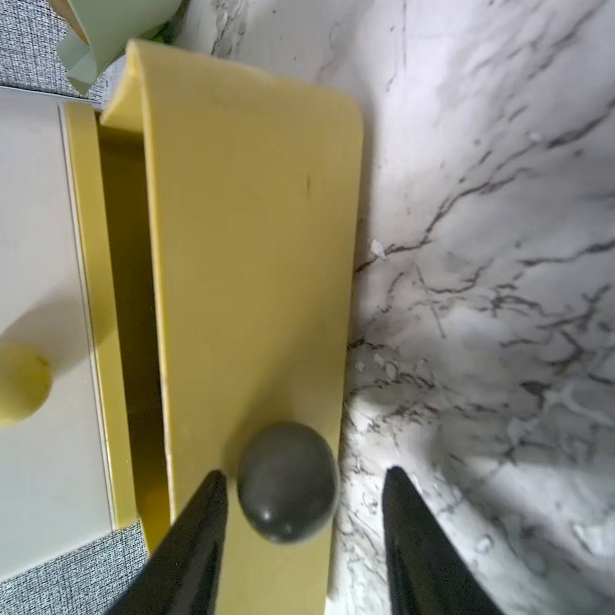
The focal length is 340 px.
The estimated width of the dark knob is 0.026 metres.
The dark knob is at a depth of 0.083 metres.
